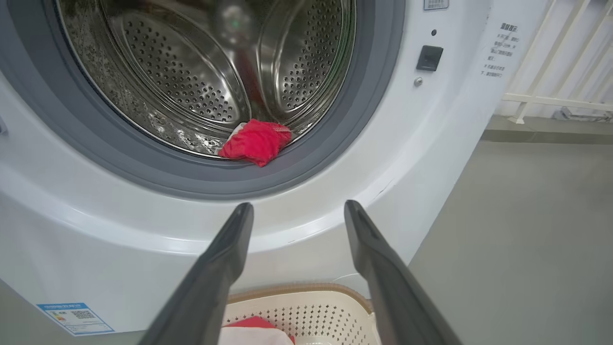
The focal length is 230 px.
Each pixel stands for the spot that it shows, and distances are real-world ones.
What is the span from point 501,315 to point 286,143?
59.6 cm

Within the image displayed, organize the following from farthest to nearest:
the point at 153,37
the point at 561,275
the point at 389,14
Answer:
the point at 561,275 > the point at 153,37 > the point at 389,14

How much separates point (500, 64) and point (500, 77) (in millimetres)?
14

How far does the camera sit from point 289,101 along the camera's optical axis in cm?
56.2

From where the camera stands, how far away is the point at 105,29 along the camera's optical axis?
0.42 m

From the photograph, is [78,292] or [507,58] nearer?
[507,58]

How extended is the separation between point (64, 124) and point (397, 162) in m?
0.33

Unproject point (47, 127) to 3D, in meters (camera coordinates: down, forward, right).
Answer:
(-0.050, 0.192, -0.228)

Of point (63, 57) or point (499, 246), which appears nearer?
point (63, 57)

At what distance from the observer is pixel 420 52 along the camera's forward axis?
215mm

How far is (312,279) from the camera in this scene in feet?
1.24

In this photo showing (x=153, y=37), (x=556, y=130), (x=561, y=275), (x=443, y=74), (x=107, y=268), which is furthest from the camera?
(x=556, y=130)

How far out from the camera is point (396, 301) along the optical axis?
6.2 cm

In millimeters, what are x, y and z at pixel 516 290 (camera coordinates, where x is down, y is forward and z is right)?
(258, 545, 503)

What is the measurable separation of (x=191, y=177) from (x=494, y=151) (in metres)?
1.44

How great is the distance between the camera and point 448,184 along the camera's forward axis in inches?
12.02

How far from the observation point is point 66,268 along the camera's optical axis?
0.873ft

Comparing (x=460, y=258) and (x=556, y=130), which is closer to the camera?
(x=460, y=258)

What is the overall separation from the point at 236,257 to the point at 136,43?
1.900 ft

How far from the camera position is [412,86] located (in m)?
0.23

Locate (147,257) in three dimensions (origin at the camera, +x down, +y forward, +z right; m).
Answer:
(0.090, 0.281, -0.195)

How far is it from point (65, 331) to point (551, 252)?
45.91 inches

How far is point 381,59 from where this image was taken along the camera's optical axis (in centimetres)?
21.1
